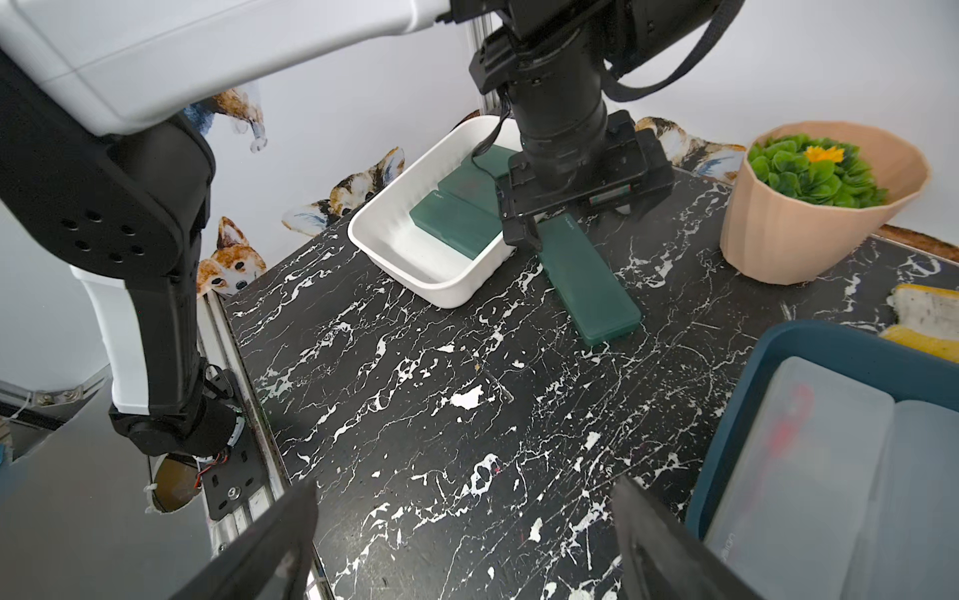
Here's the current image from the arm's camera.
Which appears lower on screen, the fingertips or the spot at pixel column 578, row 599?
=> the spot at pixel column 578, row 599
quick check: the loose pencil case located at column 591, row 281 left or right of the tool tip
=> right
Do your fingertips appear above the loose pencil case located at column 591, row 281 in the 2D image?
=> no
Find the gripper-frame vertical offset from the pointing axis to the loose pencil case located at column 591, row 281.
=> down: 8.2 cm
